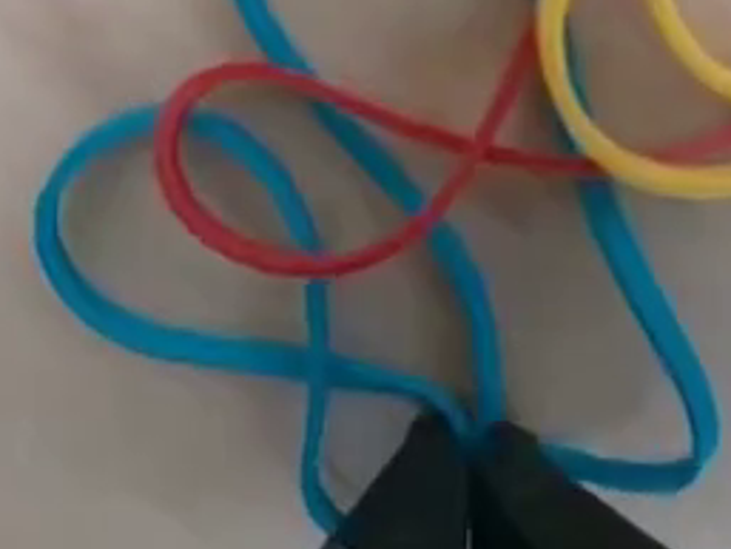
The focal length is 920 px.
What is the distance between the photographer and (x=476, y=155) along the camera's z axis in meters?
0.086

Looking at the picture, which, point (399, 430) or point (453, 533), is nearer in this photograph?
point (453, 533)

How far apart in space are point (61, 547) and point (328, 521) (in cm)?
3.7

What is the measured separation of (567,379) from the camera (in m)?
0.097

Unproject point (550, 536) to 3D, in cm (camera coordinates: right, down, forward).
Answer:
(1.5, 2.2, 7.6)

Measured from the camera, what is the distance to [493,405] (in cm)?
9.8

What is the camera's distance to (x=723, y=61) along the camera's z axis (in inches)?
3.10

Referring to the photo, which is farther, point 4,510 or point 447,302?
point 4,510

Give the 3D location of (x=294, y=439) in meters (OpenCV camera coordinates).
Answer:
(-0.008, 0.019, 0.106)

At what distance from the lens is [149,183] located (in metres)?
0.092

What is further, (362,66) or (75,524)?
(75,524)

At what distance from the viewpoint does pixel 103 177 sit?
0.093m

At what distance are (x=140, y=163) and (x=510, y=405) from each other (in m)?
0.046

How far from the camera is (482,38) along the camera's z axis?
0.081 metres

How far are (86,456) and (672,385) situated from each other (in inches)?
2.68

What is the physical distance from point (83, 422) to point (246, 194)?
3.7cm

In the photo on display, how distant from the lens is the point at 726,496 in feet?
0.333

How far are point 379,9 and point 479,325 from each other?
32 mm

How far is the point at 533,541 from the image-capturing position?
7.6cm

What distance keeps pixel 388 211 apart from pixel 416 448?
25mm

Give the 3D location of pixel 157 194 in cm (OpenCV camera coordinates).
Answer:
(-2.1, -0.8, 9.3)
